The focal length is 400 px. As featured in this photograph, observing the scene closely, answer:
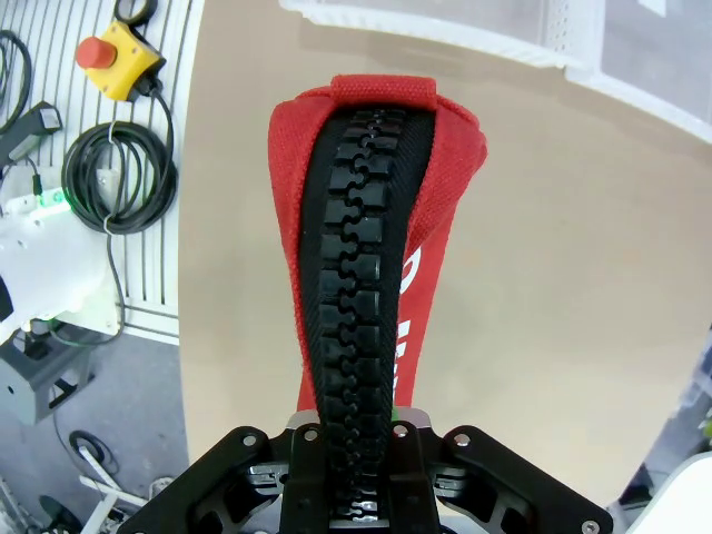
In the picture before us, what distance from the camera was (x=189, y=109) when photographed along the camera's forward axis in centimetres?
30.7

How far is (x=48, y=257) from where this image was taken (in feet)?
1.245

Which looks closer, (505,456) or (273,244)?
(505,456)

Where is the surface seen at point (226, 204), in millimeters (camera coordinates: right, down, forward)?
(-112, -61, 333)

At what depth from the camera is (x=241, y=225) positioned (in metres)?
0.338

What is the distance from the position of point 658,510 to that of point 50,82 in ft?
3.817

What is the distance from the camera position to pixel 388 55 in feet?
0.945

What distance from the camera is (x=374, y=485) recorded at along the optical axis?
0.299 feet

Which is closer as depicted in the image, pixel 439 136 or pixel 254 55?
pixel 439 136

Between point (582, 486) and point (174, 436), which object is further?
point (174, 436)

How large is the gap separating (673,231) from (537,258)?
162 millimetres

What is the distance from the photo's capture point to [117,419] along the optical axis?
1513 millimetres

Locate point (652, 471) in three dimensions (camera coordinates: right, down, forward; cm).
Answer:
(162.0, 107.4, 158.9)

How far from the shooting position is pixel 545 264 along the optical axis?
1.099 feet

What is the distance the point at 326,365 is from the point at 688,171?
41.6 centimetres

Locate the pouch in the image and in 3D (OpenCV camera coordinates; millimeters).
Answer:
(368, 255), at (2, -4, 77)

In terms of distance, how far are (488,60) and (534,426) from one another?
0.367m

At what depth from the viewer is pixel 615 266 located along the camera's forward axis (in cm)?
33.2

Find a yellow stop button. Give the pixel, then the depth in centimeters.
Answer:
[124,50], 35.8 centimeters
